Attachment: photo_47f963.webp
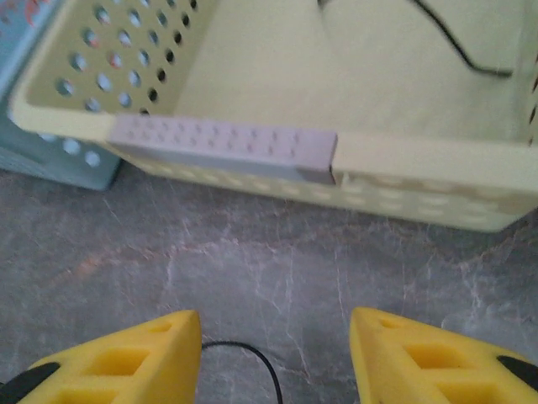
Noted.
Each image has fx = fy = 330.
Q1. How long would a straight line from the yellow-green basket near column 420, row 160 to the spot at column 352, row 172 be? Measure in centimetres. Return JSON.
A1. {"estimate_cm": 1.5}

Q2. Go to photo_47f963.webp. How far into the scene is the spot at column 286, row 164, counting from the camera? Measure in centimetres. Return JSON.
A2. {"estimate_cm": 8.5}

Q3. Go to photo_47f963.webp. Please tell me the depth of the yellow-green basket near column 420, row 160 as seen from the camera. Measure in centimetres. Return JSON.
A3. {"estimate_cm": 7.5}

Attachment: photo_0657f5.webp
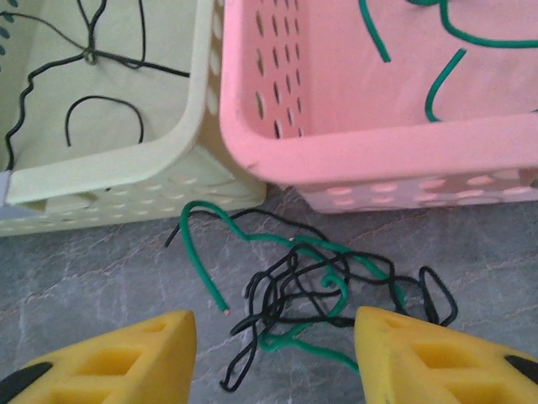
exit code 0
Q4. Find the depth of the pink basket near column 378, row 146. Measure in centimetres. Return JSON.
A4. {"estimate_cm": 6.4}

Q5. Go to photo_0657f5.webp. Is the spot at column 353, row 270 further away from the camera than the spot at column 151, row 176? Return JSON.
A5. {"estimate": true}

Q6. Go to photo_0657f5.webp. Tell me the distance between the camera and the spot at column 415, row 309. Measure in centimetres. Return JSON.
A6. {"estimate_cm": 13.0}

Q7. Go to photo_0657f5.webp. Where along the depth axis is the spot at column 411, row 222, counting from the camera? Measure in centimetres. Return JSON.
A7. {"estimate_cm": 14.0}

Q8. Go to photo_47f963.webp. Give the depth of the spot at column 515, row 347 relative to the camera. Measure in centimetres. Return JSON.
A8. {"estimate_cm": 12.6}

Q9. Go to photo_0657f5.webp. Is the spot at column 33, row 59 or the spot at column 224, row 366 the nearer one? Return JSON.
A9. {"estimate": "spot at column 224, row 366"}

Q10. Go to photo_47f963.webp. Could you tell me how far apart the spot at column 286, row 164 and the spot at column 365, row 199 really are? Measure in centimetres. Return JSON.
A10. {"estimate_cm": 5.9}

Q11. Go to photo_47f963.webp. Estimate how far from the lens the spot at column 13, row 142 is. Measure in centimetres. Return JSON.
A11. {"estimate_cm": 15.5}

